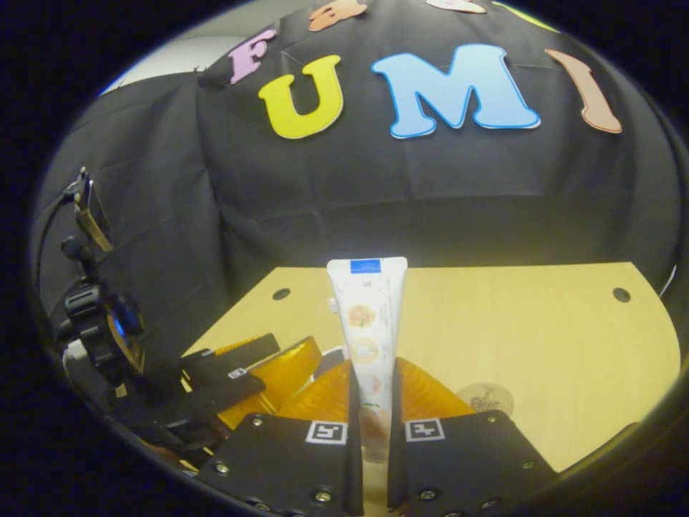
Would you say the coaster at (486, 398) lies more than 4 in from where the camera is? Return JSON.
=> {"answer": true}
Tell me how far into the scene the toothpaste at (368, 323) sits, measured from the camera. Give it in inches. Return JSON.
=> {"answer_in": 4.3}
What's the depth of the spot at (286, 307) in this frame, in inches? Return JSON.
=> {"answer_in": 21.4}
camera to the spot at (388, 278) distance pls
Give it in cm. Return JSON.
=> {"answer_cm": 10.3}
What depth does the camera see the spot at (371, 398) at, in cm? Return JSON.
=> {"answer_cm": 11.6}
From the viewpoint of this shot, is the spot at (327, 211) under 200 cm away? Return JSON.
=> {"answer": true}
